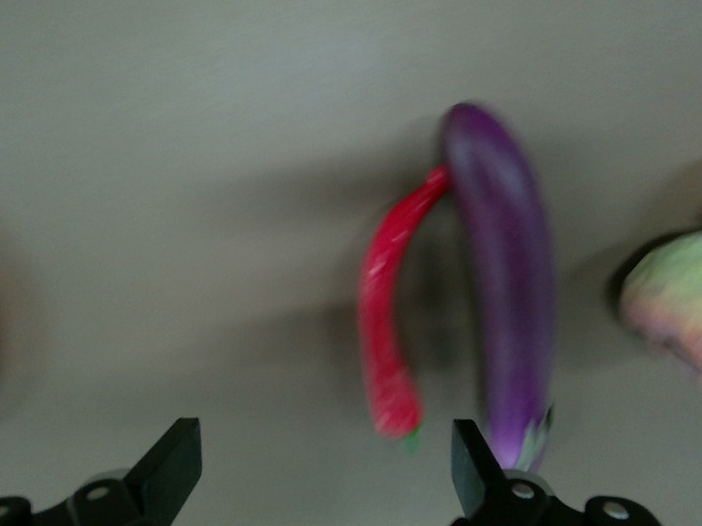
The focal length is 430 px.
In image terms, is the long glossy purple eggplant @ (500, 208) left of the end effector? No
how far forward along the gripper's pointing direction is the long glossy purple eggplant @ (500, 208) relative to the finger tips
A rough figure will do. Around 5 cm
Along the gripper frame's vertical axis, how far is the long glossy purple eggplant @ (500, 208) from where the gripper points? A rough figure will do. 9 cm up
